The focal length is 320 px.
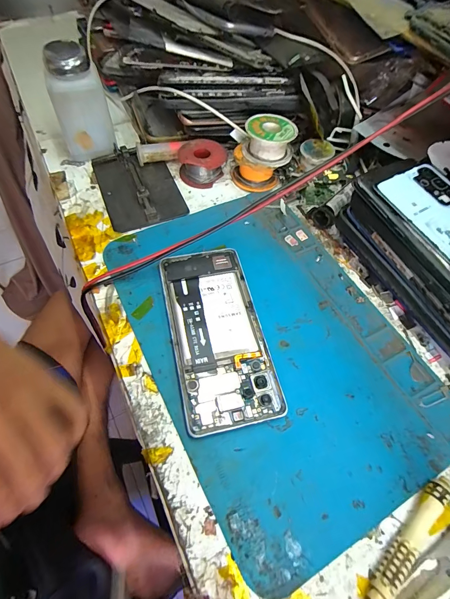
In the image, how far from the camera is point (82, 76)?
31.6 centimetres

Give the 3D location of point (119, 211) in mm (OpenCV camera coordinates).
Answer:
(-110, -92, 336)

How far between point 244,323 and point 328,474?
124mm

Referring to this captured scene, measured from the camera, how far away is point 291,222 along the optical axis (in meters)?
0.341

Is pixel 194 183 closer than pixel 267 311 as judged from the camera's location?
No

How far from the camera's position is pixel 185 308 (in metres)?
0.270

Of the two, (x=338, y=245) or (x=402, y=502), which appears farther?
(x=338, y=245)

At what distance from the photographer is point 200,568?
0.192 m

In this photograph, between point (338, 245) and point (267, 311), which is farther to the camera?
point (338, 245)

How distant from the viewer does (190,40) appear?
35.9 cm

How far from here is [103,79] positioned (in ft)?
1.500

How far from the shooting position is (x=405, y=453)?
23.3 centimetres

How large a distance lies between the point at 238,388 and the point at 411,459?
5.21 inches

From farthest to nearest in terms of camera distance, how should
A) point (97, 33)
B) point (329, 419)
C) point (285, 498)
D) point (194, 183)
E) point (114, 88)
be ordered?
point (97, 33)
point (114, 88)
point (194, 183)
point (329, 419)
point (285, 498)

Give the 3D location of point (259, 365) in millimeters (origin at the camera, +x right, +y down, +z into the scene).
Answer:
(27, 51, 251)

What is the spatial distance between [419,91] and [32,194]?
64.0 centimetres

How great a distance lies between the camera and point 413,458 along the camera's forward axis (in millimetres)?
231

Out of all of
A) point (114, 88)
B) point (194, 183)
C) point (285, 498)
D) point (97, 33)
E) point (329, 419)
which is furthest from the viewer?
point (97, 33)

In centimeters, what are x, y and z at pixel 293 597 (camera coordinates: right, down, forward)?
(4.0, 17.4, 18.8)

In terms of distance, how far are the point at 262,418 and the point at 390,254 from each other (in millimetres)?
172

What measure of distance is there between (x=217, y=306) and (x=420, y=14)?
0.935ft

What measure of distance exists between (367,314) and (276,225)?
127 mm

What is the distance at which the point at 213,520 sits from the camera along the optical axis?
205 millimetres
